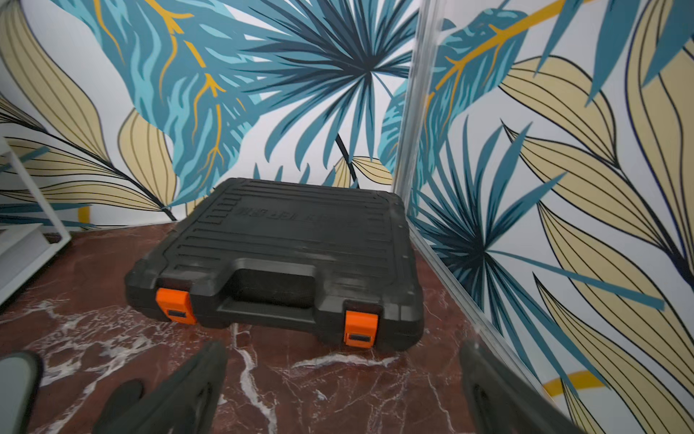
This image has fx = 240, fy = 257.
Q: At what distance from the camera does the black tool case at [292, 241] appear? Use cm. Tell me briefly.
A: I'd estimate 35.4 cm.
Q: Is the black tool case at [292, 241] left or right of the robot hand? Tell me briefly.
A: Hmm, left.
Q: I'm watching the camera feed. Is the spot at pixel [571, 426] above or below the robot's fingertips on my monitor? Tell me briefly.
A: In the frame, the spot at pixel [571, 426] is below the robot's fingertips.
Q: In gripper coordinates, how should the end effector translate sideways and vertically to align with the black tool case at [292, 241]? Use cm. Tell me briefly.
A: It's 7.3 cm to the left and 10.4 cm down.
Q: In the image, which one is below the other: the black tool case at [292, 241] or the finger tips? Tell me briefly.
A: In the image, the finger tips are below the black tool case at [292, 241].
